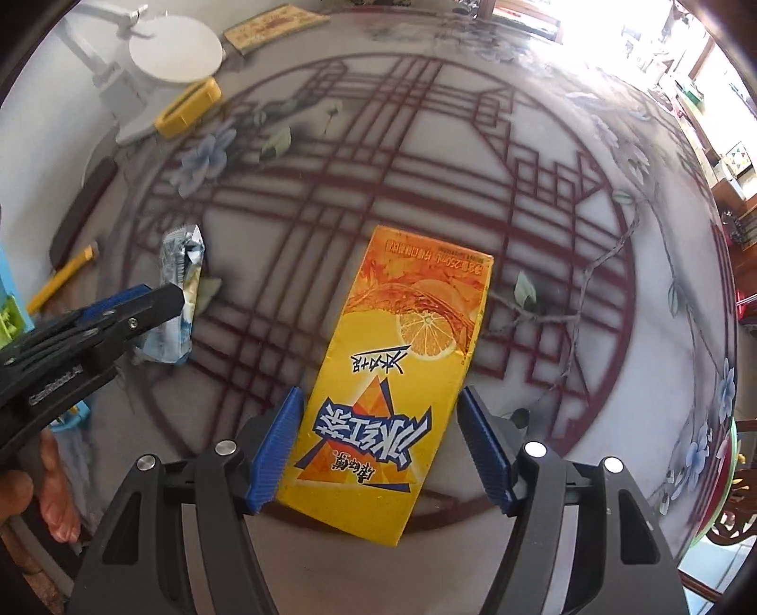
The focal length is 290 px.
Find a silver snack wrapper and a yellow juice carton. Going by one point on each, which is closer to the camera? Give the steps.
Silver snack wrapper: at (182, 250), depth ≈ 14.8 cm
Yellow juice carton: at (400, 349), depth ≈ 10.2 cm
Comparison: 10.2 < 14.8
Closer to the camera: yellow juice carton
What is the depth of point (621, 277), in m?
0.143
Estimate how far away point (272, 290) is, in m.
0.157
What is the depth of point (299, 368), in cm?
14.5
